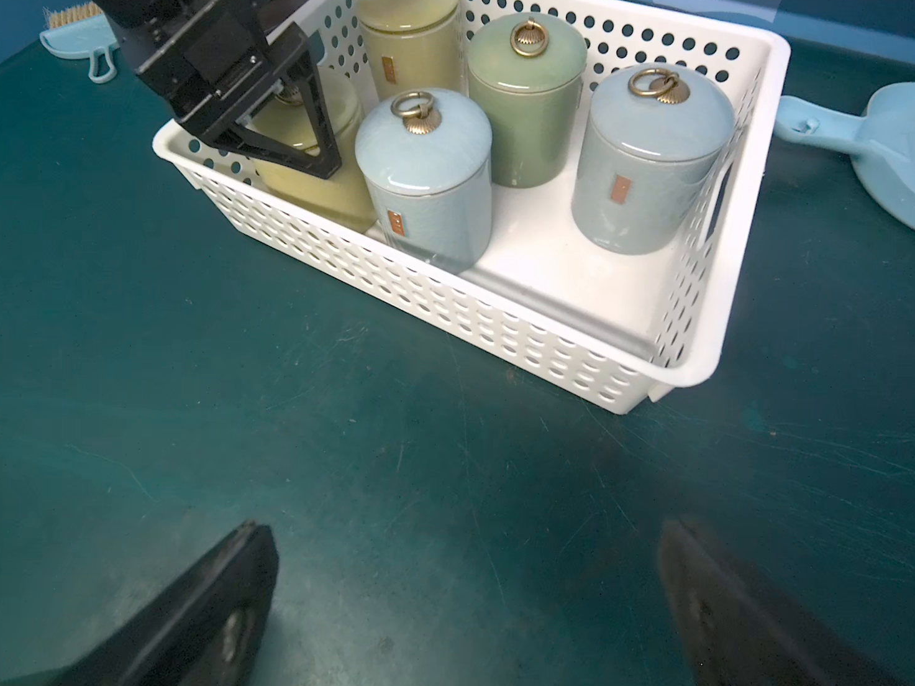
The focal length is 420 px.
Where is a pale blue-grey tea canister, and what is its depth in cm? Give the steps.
Position in the image: (660, 115)
Opposite edges: (587, 126), (702, 187)
Apparent span = √((702 − 587)² + (187 − 126)²) = 130 px
Real span ≈ 7.9 cm
Distance from the camera = focal length × real span ÷ apparent span = 420 × 7.9 ÷ 130 = 25.5 cm
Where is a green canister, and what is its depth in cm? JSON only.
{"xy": [528, 53], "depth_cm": 26.8}
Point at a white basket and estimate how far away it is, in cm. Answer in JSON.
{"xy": [610, 322], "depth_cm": 28.5}
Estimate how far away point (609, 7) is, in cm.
30.7
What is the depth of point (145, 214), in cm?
35.1
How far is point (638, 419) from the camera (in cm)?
25.4
